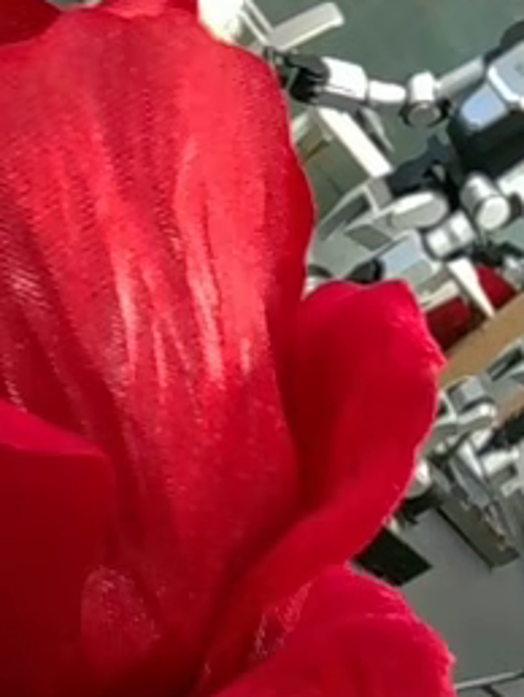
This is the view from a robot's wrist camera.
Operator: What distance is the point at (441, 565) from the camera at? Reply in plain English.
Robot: I'd say 15.5 ft.
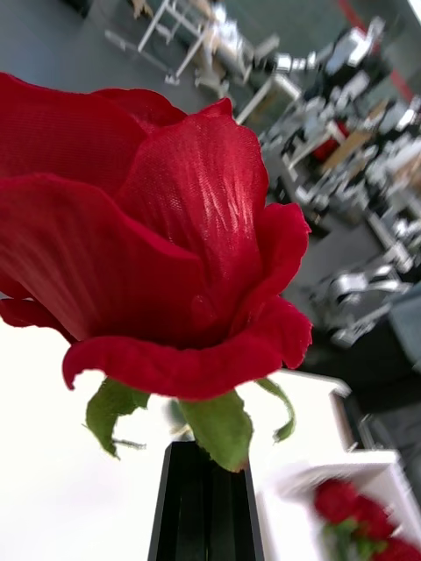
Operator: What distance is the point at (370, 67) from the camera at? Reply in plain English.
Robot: I'd say 6.8 ft.
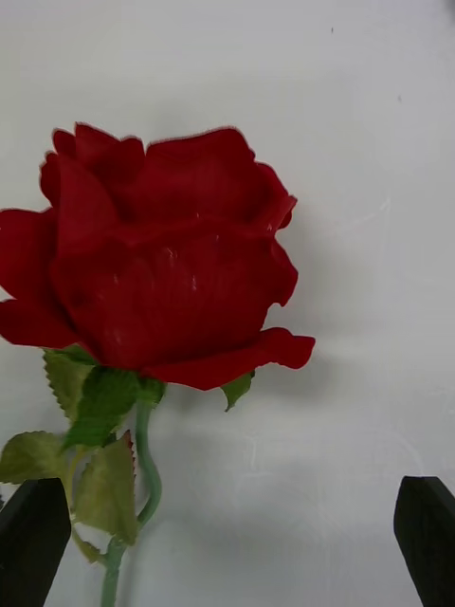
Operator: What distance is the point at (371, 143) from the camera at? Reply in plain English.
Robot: I'd say 0.4 ft.
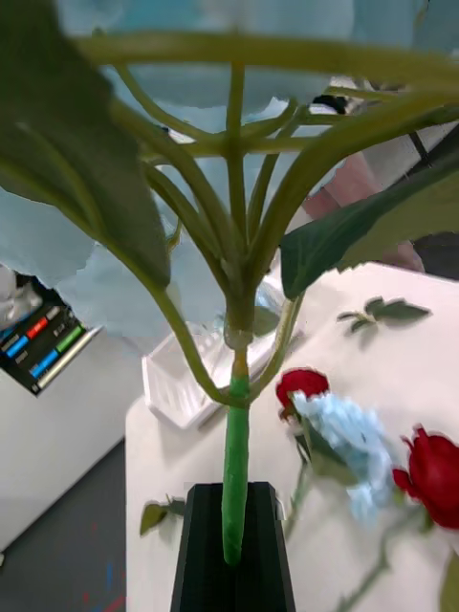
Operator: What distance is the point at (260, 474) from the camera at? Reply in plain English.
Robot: I'd say 1.9 ft.
